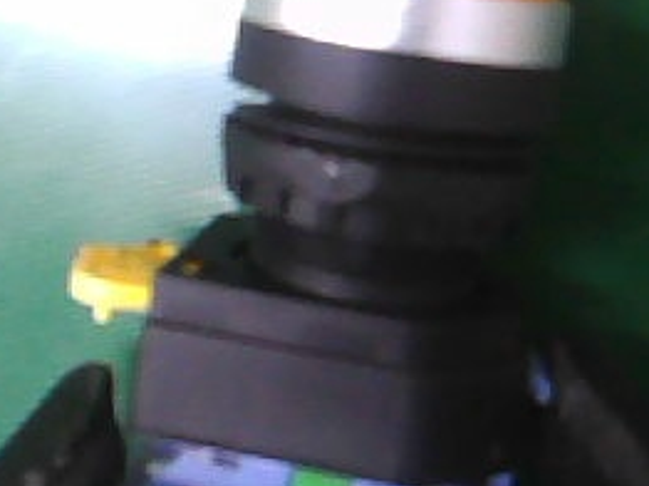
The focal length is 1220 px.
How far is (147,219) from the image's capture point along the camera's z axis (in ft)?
0.446

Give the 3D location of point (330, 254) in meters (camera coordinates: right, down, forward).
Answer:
(0.000, 0.001, 0.099)

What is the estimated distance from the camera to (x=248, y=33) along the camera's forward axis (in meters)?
0.101

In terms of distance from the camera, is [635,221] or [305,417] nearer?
[305,417]

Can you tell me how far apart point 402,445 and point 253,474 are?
1.2 cm

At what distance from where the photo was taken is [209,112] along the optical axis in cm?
13.3

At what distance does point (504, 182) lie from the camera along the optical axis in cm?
9.8

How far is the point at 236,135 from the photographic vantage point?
101 mm

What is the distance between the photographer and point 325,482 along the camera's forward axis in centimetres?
9.5

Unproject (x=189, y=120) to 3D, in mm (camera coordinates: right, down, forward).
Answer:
(-15, -13, 134)

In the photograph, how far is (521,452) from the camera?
113 mm

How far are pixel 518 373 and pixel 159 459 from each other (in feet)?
0.102

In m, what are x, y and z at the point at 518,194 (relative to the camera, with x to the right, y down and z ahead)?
(0.016, -0.004, 0.101)

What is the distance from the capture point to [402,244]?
0.097m

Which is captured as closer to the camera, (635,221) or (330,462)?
(330,462)

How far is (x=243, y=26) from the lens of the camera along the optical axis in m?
0.103
